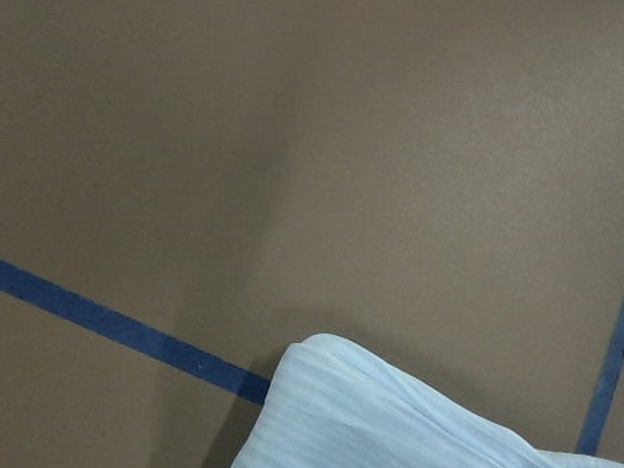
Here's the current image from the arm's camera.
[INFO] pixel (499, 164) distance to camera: 27.9 cm
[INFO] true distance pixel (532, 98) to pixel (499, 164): 3.6 cm
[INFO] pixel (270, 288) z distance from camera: 24.5 cm
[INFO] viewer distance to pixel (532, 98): 28.8 cm
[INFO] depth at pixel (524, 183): 28.1 cm
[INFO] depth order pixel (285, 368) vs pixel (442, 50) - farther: pixel (442, 50)
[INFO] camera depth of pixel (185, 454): 23.0 cm
